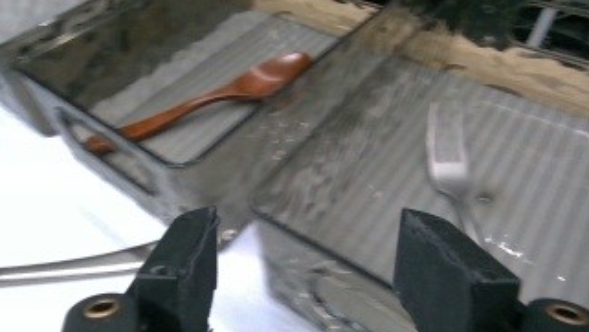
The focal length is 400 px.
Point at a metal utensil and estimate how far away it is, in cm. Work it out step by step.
Location: (446, 156)
Endpoints: (431, 177), (469, 172)
Span in the image = sqrt((469 - 431)^2 + (177 - 172)^2) = 38 px
Real span ≈ 2.5 cm
Depth = focal length * real span / span in the image = 400 * 2.5 / 38 = 26.3 cm
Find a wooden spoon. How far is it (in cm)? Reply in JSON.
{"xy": [255, 85], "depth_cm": 30.7}
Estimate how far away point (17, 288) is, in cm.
23.0
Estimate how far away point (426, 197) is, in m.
0.249
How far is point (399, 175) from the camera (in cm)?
26.1
